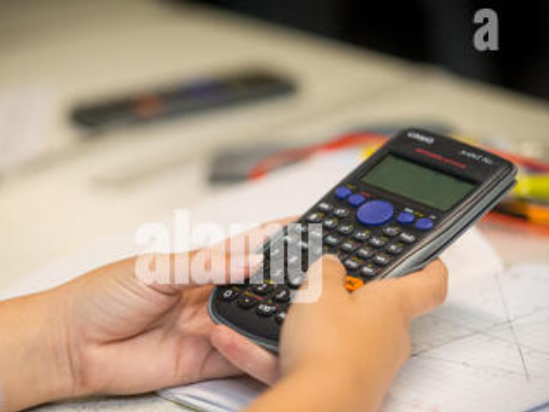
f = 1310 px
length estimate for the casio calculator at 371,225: 168 millimetres
